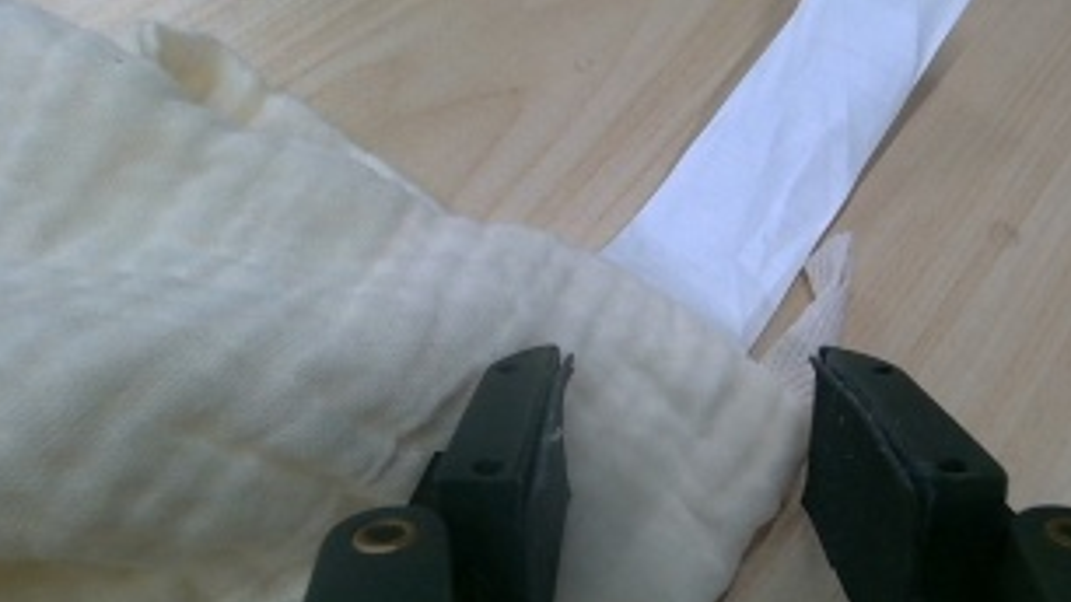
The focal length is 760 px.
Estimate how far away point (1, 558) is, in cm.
8.1
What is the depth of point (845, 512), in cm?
8.6
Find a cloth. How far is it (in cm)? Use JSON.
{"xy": [197, 316], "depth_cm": 8.9}
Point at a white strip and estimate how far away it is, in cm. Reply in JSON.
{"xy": [722, 236], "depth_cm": 12.4}
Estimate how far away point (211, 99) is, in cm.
12.1
